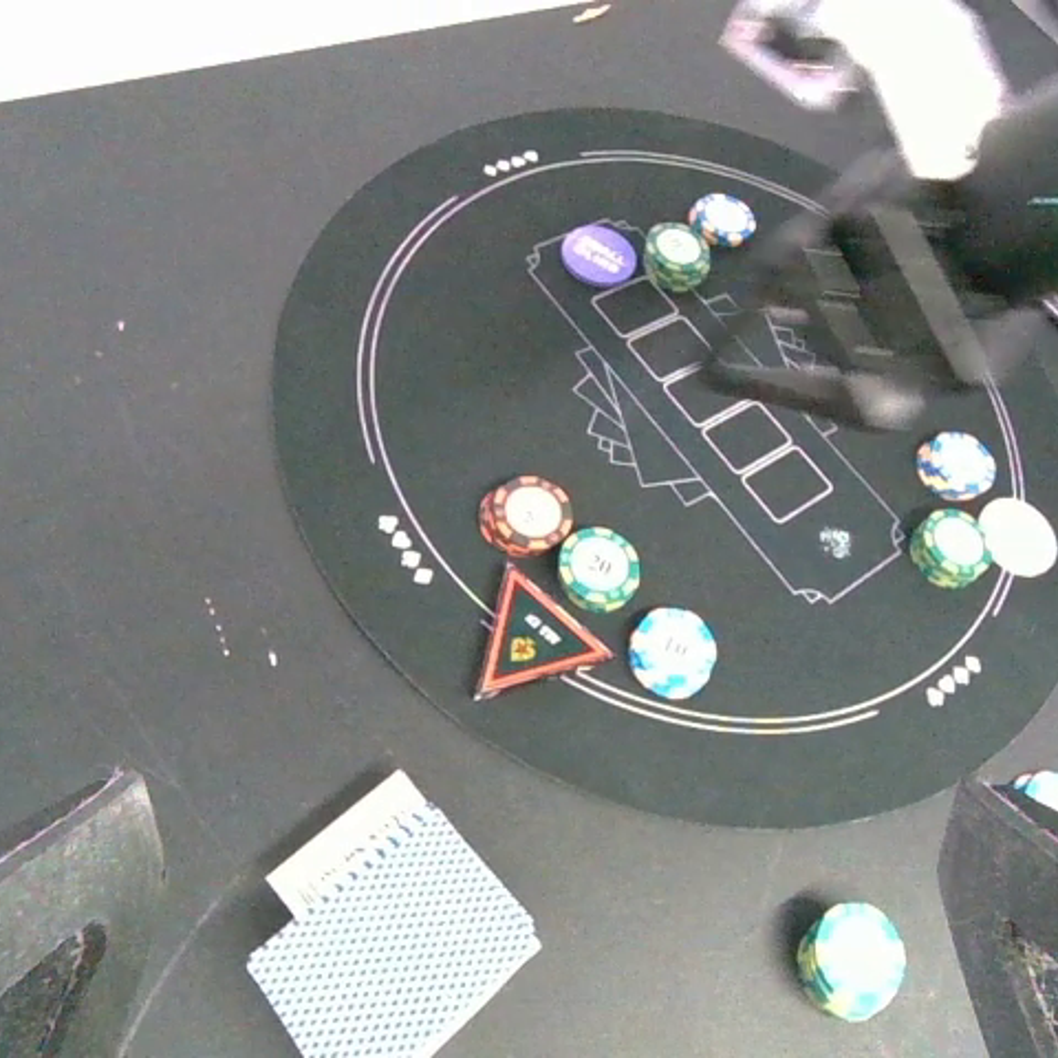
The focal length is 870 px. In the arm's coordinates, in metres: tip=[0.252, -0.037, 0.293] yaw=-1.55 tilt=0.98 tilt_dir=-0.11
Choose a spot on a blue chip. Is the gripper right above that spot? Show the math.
Blue chip: at (673, 649)
Going straight down, the gripper lands at: (427, 965)
Error right in the picture ≈ 0.108 m
Error up in the picture ≈ 0.139 m
Picture right, in the arm's axes = (cos(yaw), sin(yaw)) = (cos(-1.55), sin(-1.55)) = (0.021, -1.000)
Picture up, in the arm's axes = (-sin(yaw), cos(yaw)) = (1.000, 0.021)
Move = error right × picture right + error up × picture up = 0.108 × (0.021, -1.000) + 0.139 × (1.000, 0.021) = (0.141, -0.105) m
Target = tip + move = (0.252, -0.037) + (0.141, -0.105) = (0.393, -0.142) m
Distance to move = √(0.141² + (-0.105)²) = 0.176 m
Lined up (within 0.02 m)? 0.176 ≥ 0.02, so no
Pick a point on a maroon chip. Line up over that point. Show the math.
Maroon chip: at (525, 514)
Going straight down, the gripper lands at: (427, 965)
Error right in the picture ≈ 0.034 m
Error up in the picture ≈ 0.202 m
Picture right, in the arm's axes = (cos(yaw), sin(yaw)) = (cos(-1.55), sin(-1.55)) = (0.021, -1.000)
Picture up, in the arm's axes = (-sin(yaw), cos(yaw)) = (1.000, 0.021)
Move = error right × picture right + error up × picture up = 0.034 × (0.021, -1.000) + 0.202 × (1.000, 0.021) = (0.203, -0.030) m
Target = tip + move = (0.252, -0.037) + (0.203, -0.030) = (0.455, -0.067) m
Distance to move = √(0.203² + (-0.030)²) = 0.205 m
Lined up before moving (within 0.02 m)? 0.205 ≥ 0.02, so no
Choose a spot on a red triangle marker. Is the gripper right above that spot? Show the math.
Red triangle marker: at (536, 631)
Going straight down, the gripper lands at: (427, 965)
Error right in the picture ≈ 0.042 m
Error up in the picture ≈ 0.143 m
Picture right, in the arm's axes = (cos(yaw), sin(yaw)) = (cos(-1.55), sin(-1.55)) = (0.021, -1.000)
Picture up, in the arm's axes = (-sin(yaw), cos(yaw)) = (1.000, 0.021)
Move = error right × picture right + error up × picture up = 0.042 × (0.021, -1.000) + 0.143 × (1.000, 0.021) = (0.144, -0.039) m
Target = tip + move = (0.252, -0.037) + (0.144, -0.039) = (0.396, -0.076) m
Distance to move = √(0.144² + (-0.039)²) = 0.149 m
Lined up (within 0.02 m)? 0.149 ≥ 0.02, so no
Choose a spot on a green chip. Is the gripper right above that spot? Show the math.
Green chip: at (602, 565)
Going straight down, the gripper lands at: (427, 965)
Error right in the picture ≈ 0.074 m
Error up in the picture ≈ 0.179 m
Picture right, in the arm's axes = (cos(yaw), sin(yaw)) = (cos(-1.55), sin(-1.55)) = (0.021, -1.000)
Picture up, in the arm's axes = (-sin(yaw), cos(yaw)) = (1.000, 0.021)
Move = error right × picture right + error up × picture up = 0.074 × (0.021, -1.000) + 0.179 × (1.000, 0.021) = (0.181, -0.070) m
Target = tip + move = (0.252, -0.037) + (0.181, -0.070) = (0.433, -0.107) m
Distance to move = √(0.181² + (-0.070)²) = 0.194 m
Lined up (within 0.02 m)? 0.194 ≥ 0.02, so no
